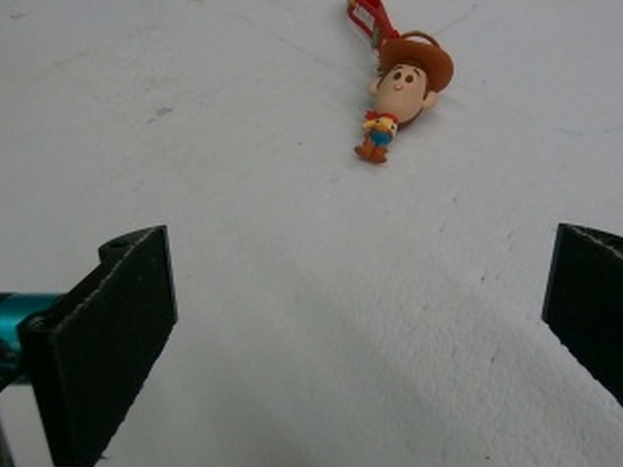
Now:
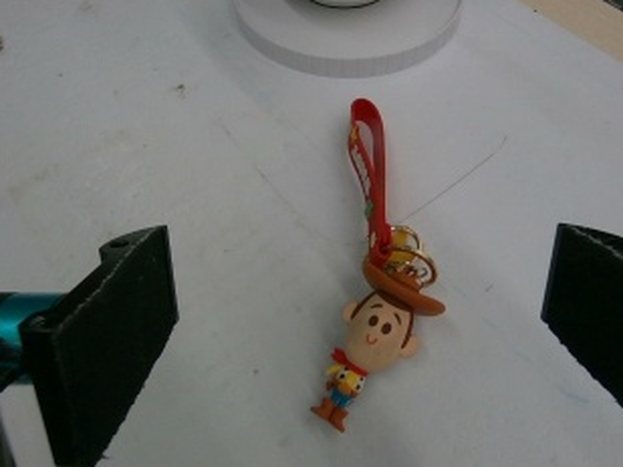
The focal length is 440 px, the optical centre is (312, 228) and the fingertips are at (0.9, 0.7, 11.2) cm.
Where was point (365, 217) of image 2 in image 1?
[373, 48]
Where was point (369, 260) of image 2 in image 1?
[384, 44]
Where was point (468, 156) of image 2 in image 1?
[448, 15]
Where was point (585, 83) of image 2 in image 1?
out of view
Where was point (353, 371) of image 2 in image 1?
[386, 117]
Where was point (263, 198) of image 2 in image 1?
[283, 50]
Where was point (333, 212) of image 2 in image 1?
[345, 53]
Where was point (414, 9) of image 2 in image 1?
out of view
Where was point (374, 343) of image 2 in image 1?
[400, 89]
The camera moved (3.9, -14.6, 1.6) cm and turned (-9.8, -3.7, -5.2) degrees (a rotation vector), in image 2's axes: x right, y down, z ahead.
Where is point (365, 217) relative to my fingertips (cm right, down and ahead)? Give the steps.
Match in image 1: (373, 48)
Lens distortion: small
Corrected for the turn = (373, 48) rotated by (9.8, 3.7, 5.2) degrees = (431, -42)
Shift in y = -42 − 217 = -259 px
Pixels from centre = -42 − 228 = -270 px
Depth = (focal length × move down − pixels from centre × move ahead) / shift = (440 × (-14.6) − (-270) × 1.6) / (-259) = (-6424 − (-432)) / (-259) = -5992 / (-259) = 23.1 cm
Right of the camera = (x − centre x) × depth / focal length = (365 − 312) × 23.1 / 440 = 2.8 cm
Down from the camera = (y − centre y) × depth / focal length = (217 − 228) × 23.1 / 440 = -0.6 cm
From the fingertips = (right, down, depth) − fingertips = (2.8, -0.6, 23.1) − (0.9, 0.7, 11.2) = (1.9, -1.3, 11.9) cm
Is that point where the fingertips would close? no
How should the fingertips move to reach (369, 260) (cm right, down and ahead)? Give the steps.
Match in image 1: (384, 44)
Lens distortion: small
Corrected for the turn = (384, 44) rotated by (9.8, 3.7, 5.2) degrees = (444, -46)
Shift in y = -46 − 260 = -306 px
Pixels from centre = -46 − 228 = -274 px
Depth = (focal length × move down − pixels from centre × move ahead) / shift = (440 × (-14.6) − (-274) × 1.6) / (-306) = (-6424 − (-438.4)) / (-306) = -5985.6 / (-306) = 19.6 cm
Right of the camera = (x − centre x) × depth / focal length = (369 − 312) × 19.6 / 440 = 2.5 cm
Down from the camera = (y − centre y) × depth / focal length = (260 − 228) × 19.6 / 440 = 1.4 cm
From the fingertips = (right, down, depth) − fingertips = (2.5, 1.4, 19.6) − (0.9, 0.7, 11.2) = (1.6, 0.7, 8.4) cm
Is that point where the fingertips would close? no
